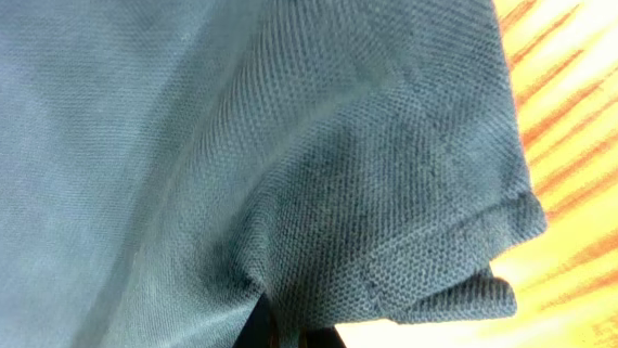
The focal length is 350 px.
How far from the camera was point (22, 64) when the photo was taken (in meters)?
0.082

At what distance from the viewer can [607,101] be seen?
0.255ft

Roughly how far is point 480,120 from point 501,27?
0.74 inches

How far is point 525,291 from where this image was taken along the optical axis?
107mm

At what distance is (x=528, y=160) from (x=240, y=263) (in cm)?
7.8

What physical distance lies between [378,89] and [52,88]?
0.265 ft

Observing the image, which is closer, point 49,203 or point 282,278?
point 282,278

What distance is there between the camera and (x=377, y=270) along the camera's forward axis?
3.05 inches

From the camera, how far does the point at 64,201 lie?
0.342 ft

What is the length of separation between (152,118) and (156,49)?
1.8 centimetres

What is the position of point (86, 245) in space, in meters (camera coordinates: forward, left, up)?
(0.114, 0.075, -0.024)

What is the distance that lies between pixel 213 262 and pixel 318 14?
0.232 ft

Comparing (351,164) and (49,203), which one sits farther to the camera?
(49,203)

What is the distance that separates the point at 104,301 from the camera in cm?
12.8

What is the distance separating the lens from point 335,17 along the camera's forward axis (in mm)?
72

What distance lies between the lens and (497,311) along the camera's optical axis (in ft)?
0.287

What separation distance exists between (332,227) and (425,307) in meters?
0.030

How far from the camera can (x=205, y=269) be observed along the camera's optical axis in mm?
101

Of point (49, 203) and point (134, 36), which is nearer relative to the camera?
point (134, 36)

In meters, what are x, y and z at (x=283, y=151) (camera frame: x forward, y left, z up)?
(0.084, 0.006, 0.005)

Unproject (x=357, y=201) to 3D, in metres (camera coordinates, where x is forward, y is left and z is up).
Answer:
(0.080, -0.011, -0.006)
